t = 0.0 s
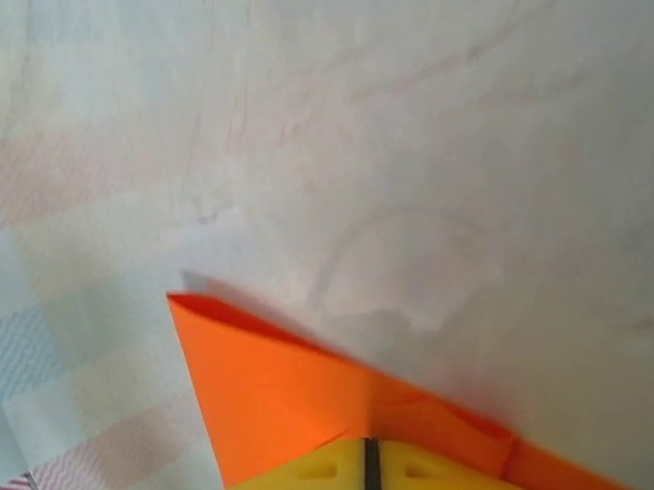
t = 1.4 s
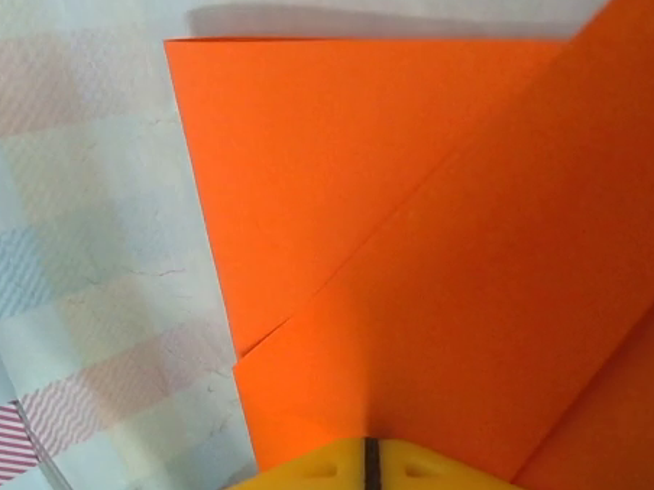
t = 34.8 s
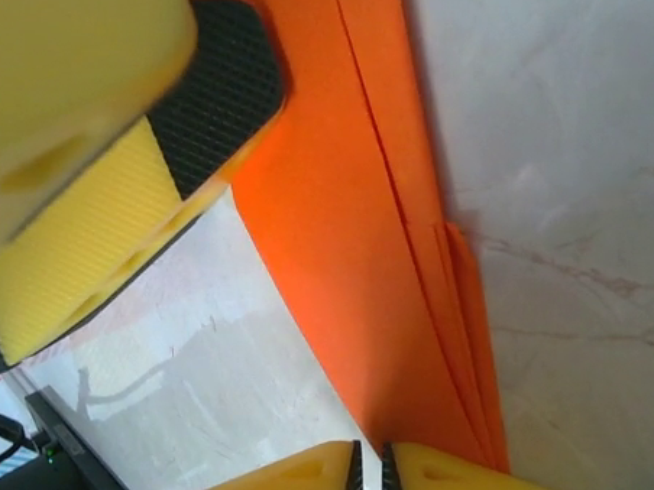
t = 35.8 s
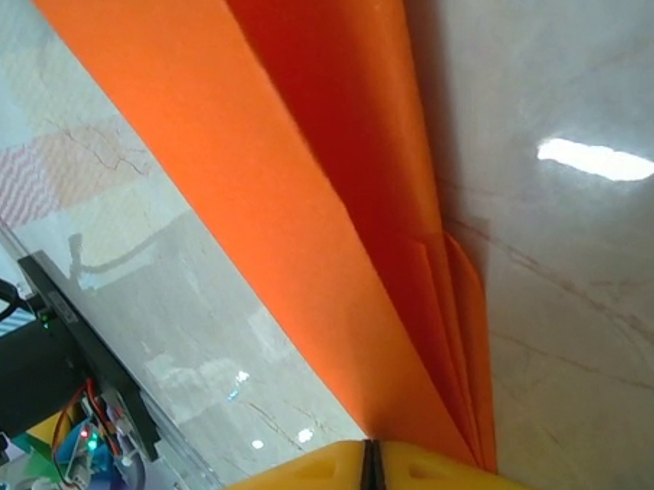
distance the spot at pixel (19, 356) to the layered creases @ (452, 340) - 14 in
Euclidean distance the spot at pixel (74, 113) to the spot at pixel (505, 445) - 6 in
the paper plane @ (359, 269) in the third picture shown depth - 3 in
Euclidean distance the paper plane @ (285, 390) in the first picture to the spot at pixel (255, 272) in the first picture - 1 in
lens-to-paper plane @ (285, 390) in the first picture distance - 4 in
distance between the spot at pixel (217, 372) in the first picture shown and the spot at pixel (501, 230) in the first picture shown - 3 in
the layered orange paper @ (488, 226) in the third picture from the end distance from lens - 2 in
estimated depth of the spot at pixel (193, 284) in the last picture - 6 in
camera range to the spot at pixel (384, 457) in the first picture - 3 in
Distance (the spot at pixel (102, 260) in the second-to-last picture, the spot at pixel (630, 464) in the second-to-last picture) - 3 in
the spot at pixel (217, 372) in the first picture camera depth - 5 in
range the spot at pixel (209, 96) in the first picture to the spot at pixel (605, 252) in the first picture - 3 in
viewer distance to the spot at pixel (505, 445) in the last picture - 3 in
